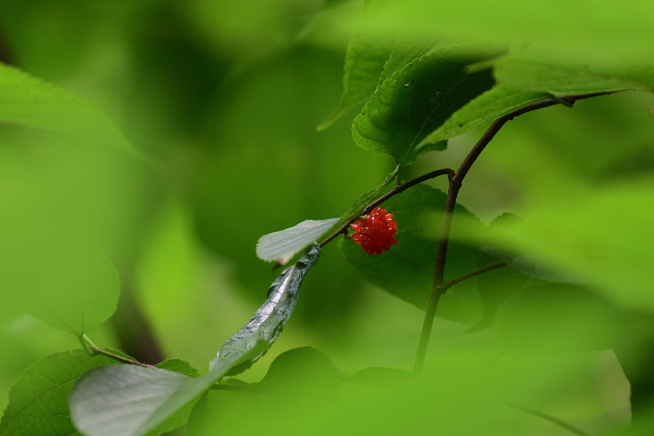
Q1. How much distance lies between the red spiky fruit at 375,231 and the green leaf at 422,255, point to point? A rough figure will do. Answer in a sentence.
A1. The 3D distance between the red spiky fruit at 375,231 and the green leaf at 422,255 comes to 3 cm.

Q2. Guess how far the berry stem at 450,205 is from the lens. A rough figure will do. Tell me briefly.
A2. The depth of the berry stem at 450,205 is 26 cm.

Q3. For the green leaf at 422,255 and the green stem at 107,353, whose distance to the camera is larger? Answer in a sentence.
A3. Out of the green leaf at 422,255 and the green stem at 107,353, the one further from the camera is the green leaf.

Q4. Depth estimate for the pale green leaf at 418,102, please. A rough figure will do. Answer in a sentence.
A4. The depth of the pale green leaf at 418,102 is 27 cm.

